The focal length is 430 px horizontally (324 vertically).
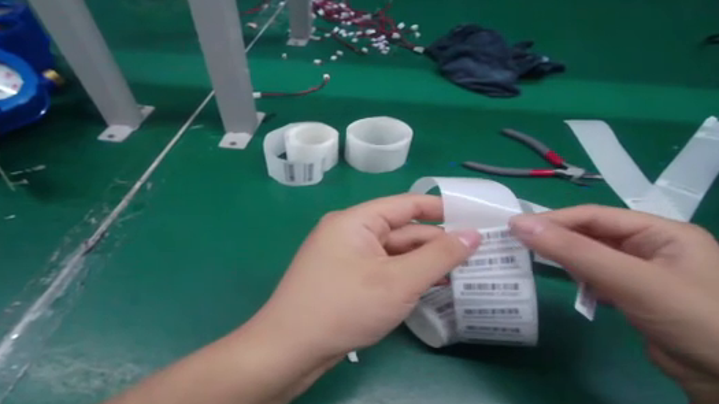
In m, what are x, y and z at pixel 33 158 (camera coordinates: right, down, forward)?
(-0.350, -0.062, 0.438)

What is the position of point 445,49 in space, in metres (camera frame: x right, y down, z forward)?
(0.119, -0.285, 0.637)

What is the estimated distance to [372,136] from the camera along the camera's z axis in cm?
43.1

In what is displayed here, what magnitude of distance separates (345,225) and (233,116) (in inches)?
12.21

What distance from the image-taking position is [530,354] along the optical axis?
0.952 ft

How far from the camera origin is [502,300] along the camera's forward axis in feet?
0.773

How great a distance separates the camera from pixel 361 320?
0.181 metres

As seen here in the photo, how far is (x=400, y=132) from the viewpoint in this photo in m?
0.435

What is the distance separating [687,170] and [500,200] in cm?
35.5

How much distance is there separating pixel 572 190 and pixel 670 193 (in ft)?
0.316

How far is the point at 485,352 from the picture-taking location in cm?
28.9

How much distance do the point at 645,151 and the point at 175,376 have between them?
1.770 feet

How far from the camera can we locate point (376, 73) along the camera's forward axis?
613 millimetres

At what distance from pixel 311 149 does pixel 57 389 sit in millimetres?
315

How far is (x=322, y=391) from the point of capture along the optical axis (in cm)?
26.4

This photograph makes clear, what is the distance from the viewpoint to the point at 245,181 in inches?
16.95

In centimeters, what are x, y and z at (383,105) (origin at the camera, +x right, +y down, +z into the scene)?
(2.9, -16.1, 55.8)
